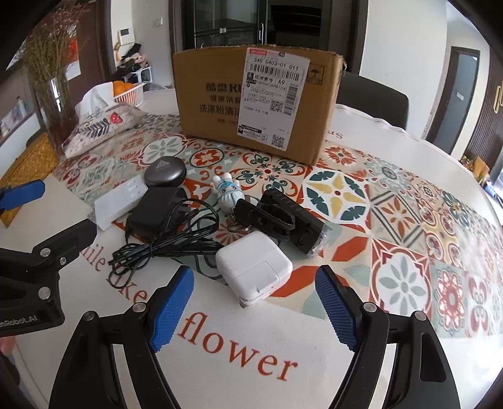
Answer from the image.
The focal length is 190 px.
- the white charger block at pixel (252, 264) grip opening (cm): 4.5
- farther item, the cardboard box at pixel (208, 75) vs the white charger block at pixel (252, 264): cardboard box
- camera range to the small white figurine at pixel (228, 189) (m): 0.184
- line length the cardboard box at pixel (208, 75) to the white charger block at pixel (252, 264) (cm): 24.3
